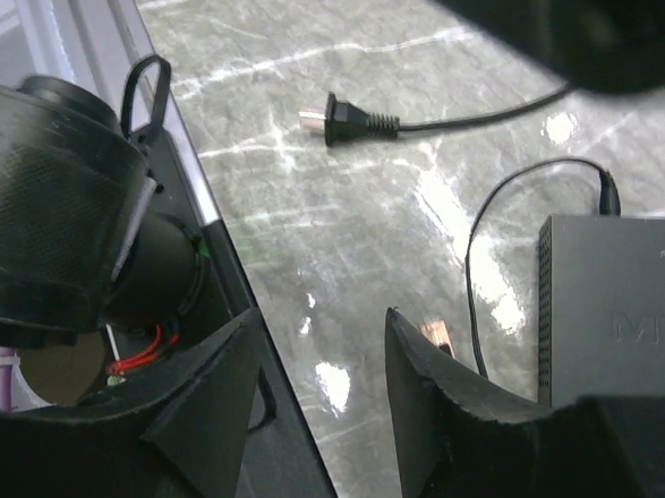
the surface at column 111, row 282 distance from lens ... 163 mm
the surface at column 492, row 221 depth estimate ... 232 mm
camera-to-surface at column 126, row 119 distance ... 272 mm
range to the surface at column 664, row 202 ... 215 mm
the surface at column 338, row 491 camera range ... 216 mm
